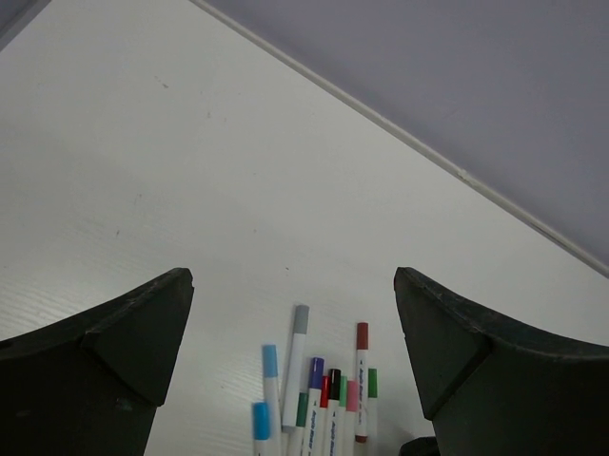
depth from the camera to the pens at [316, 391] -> Approximately 36.7 cm
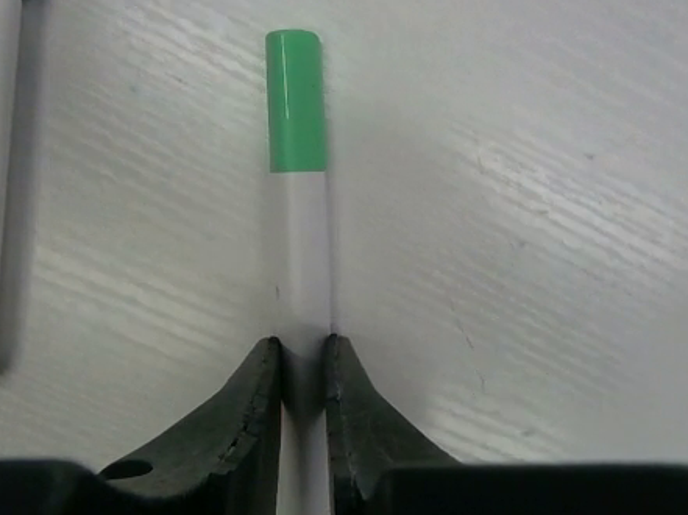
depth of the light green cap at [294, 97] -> Approximately 13.7 cm
